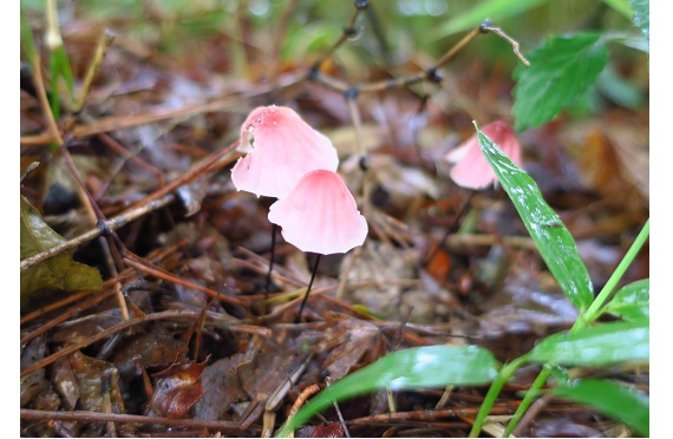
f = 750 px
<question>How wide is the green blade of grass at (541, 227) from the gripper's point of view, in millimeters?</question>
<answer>Roughly 6 millimeters.</answer>
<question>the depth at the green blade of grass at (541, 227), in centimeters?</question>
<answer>Roughly 12.8 centimeters.</answer>
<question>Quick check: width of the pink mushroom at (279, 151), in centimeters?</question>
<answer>Roughly 2.0 centimeters.</answer>
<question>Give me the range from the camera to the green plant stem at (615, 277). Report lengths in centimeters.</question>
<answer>Roughly 12.6 centimeters.</answer>
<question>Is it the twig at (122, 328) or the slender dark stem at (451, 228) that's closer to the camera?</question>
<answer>The twig.</answer>
